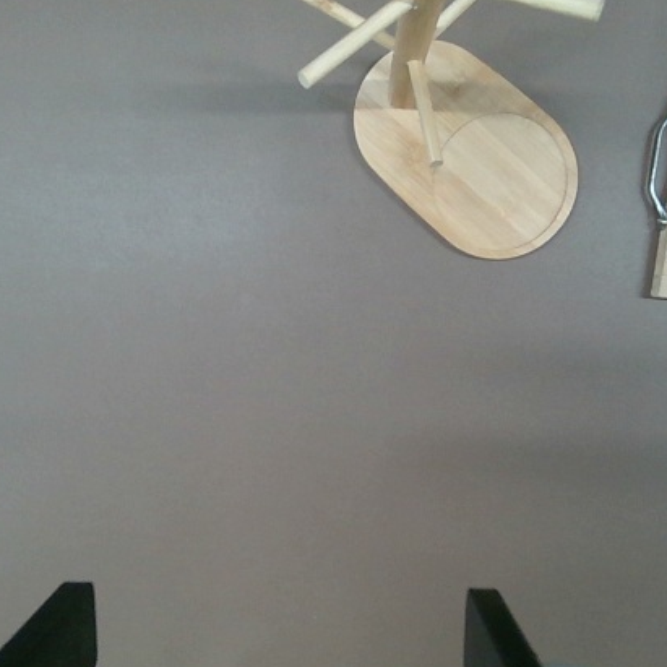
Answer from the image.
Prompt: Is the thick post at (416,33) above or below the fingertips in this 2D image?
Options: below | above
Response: above

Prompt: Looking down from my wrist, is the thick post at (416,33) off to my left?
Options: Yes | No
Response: No

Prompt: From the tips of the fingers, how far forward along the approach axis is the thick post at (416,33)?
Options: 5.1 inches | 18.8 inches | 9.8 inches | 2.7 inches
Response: 9.8 inches

